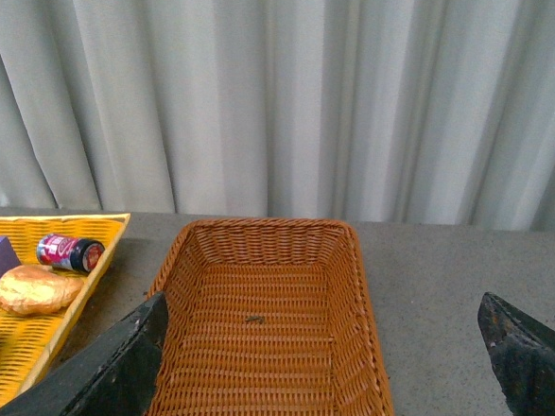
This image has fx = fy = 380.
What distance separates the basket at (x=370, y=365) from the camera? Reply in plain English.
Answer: The range from the camera to the basket at (x=370, y=365) is 13.0 inches.
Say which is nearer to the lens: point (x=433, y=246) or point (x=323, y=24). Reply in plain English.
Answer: Comparing how far point (x=433, y=246) and point (x=323, y=24) are from the camera, the nearer is point (x=323, y=24).
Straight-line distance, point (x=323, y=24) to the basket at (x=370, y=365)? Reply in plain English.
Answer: A straight line from point (x=323, y=24) to the basket at (x=370, y=365) would be 17.2 inches long.
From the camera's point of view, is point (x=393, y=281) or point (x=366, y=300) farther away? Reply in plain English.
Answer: Comparing point (x=393, y=281) and point (x=366, y=300), the more distant object is point (x=393, y=281).
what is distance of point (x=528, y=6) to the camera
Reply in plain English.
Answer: From where the picture was taken, point (x=528, y=6) is about 20.3 inches away.
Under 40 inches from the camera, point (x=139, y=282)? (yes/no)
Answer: Yes.
